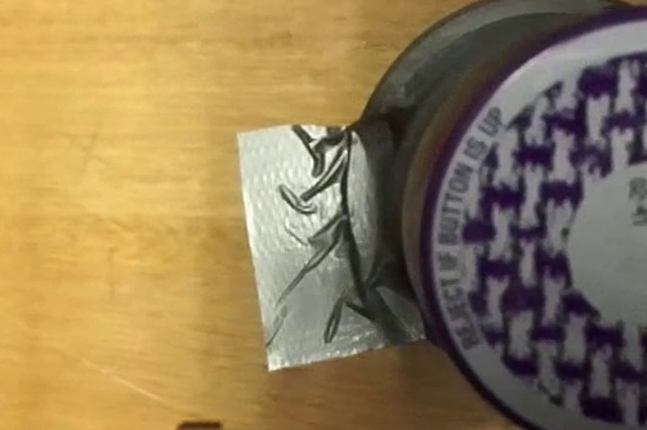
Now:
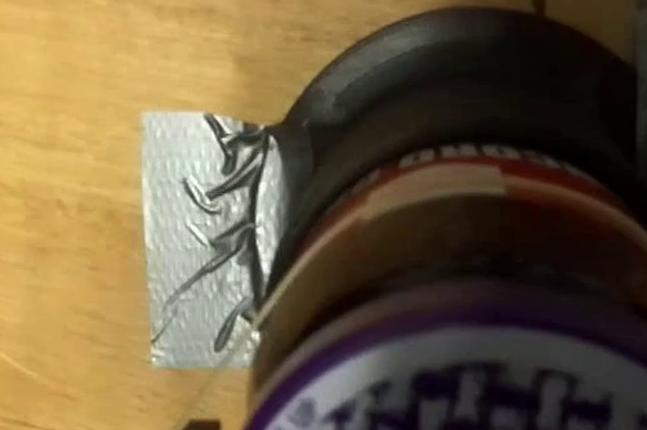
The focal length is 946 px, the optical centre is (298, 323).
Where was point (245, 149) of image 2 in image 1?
[331, 150]
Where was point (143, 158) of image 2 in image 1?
[242, 175]
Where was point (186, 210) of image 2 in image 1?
[284, 215]
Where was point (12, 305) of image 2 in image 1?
[135, 334]
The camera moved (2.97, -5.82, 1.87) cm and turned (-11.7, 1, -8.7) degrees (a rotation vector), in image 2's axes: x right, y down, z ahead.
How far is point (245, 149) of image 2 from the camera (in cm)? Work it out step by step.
In image 1: (331, 150)
Lens distortion: small
With the camera's turn undone = (331, 150) rotated by (11.7, -1, 8.7) degrees = (359, -53)
Disparity in y = -53 - 149 = -202 px
Pixels from centre = -53 - 323 = -376 px
Depth = (focal length * move down - pixels from centre * move ahead) / disparity = (946 * (-5.82) - (-376) * 1.87) / (-202) = (-5505.72 - (-703.12)) / (-202) = -4802.6 / (-202) = 23.8 cm
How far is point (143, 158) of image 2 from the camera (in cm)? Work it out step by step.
In image 1: (242, 175)
Lens distortion: small
With the camera's turn undone = (242, 175) rotated by (11.7, -1, 8.7) degrees = (261, -41)
Disparity in y = -41 - 158 = -199 px
Pixels from centre = -41 - 323 = -364 px
Depth = (focal length * move down - pixels from centre * move ahead) / disparity = (946 * (-5.82) - (-364) * 1.87) / (-199) = (-5505.72 - (-680.68)) / (-199) = -4825.04 / (-199) = 24.2 cm
